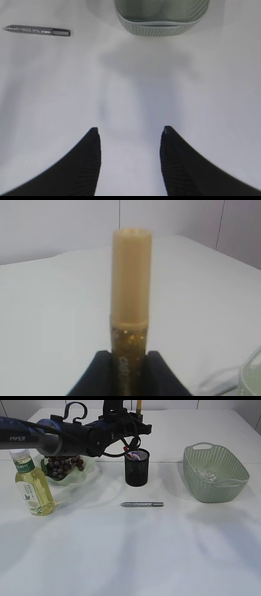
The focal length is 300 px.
Prompt: Which is the more faraway one, the point at (116, 393) or the point at (68, 334)?
Response: the point at (68, 334)

Prompt: Could you check which is nearer to the camera, the point at (252, 208) or the gold glitter glue stick at (131, 278)?
Response: the gold glitter glue stick at (131, 278)

Prompt: Say the depth of the point at (135, 281). (Unit: mm) A rough figure will do.
Response: 98 mm

Prompt: How much further from the camera does the point at (2, 270) appear to be than the point at (244, 299), in mm? A rough figure will do.
Response: 104 mm

Prompt: Quick one: depth of the point at (239, 277), in mm? A rough figure will do.
Response: 721 mm

